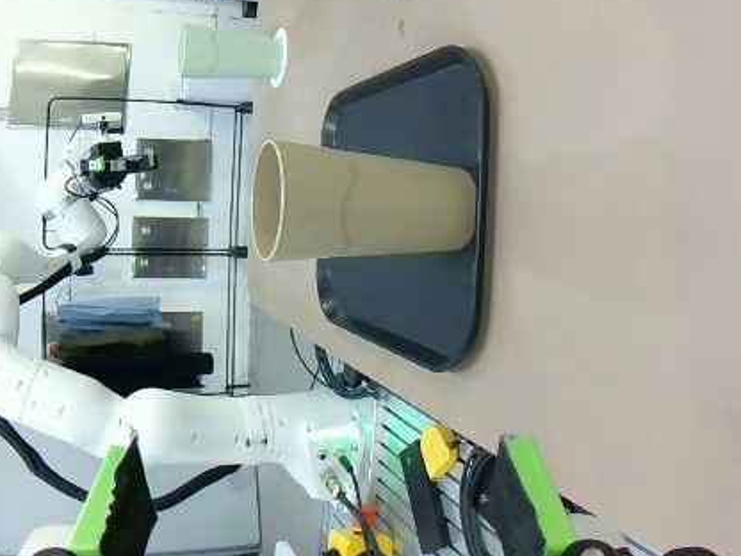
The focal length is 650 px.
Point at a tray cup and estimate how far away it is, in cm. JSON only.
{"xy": [358, 205], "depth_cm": 43.9}
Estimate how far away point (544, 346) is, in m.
0.41
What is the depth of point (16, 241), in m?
1.08
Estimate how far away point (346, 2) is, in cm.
72.9
